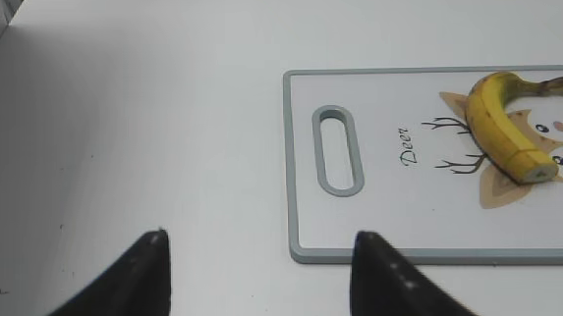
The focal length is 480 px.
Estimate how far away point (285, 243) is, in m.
0.396
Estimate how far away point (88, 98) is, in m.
0.526
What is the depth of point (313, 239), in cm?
39.1
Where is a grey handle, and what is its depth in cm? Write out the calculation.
Location: (325, 112)
Edges: (315, 154), (358, 147)
Size in pixels = sqrt((358 - 315)^2 + (154 - 147)^2) = 44 px
Actual size ≈ 4.1 cm
Distance = focal length * actual size / size in pixels = 480 * 4.1 / 44 = 44.7 cm
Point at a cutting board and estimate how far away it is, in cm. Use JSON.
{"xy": [384, 159], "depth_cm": 44.4}
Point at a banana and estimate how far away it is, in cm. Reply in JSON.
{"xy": [511, 151], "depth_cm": 41.1}
